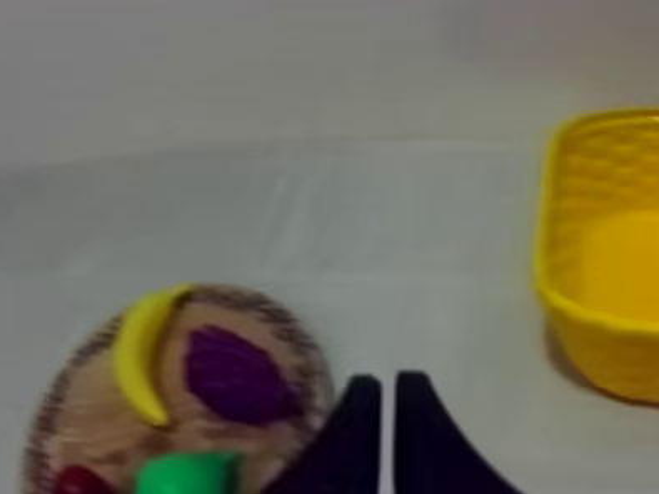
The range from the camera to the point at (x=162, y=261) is 675 millimetres.
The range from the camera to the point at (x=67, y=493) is 458 millimetres.
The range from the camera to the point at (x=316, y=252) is 609 millimetres.
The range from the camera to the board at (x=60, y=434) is 552 millimetres.
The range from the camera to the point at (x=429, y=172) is 640 millimetres.
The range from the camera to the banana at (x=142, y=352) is 564 millimetres.
